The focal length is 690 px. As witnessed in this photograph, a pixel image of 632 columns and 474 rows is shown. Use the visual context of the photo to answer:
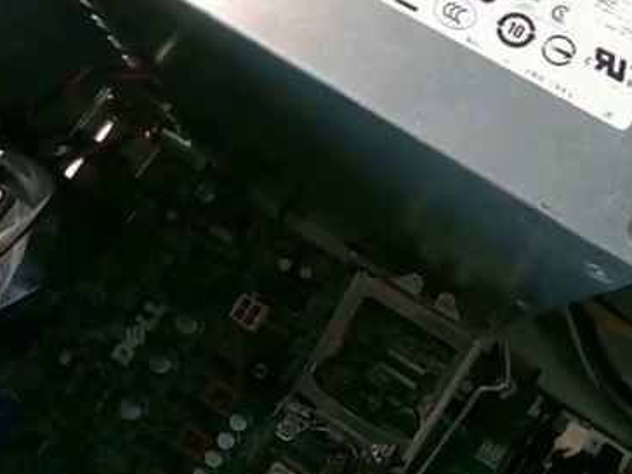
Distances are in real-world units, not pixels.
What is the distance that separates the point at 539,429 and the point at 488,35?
162 millimetres

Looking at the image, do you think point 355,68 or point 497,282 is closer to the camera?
point 355,68

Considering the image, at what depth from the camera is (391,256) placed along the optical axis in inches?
9.42

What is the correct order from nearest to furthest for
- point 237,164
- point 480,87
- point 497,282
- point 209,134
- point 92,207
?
point 480,87 < point 497,282 < point 92,207 < point 209,134 < point 237,164

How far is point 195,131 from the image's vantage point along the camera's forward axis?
25.1cm

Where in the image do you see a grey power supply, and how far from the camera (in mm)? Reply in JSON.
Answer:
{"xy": [455, 0], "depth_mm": 123}

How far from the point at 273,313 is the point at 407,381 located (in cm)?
5.4

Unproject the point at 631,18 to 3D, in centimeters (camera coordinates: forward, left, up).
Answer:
(12.0, -5.6, 3.9)

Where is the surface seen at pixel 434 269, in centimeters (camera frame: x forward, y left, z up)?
(21.5, -3.7, -1.0)

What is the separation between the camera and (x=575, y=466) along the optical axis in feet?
0.750

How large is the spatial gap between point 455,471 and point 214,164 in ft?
0.482

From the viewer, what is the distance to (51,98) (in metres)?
0.190

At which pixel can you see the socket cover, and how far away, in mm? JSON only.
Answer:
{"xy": [395, 365], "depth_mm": 250}

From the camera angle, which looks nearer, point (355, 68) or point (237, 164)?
point (355, 68)

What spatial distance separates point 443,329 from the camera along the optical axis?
22.7 cm

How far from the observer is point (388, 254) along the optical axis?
24.4 centimetres

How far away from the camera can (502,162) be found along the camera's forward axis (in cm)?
11.7

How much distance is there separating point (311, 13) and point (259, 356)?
6.09 inches

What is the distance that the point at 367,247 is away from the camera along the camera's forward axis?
25.3 centimetres
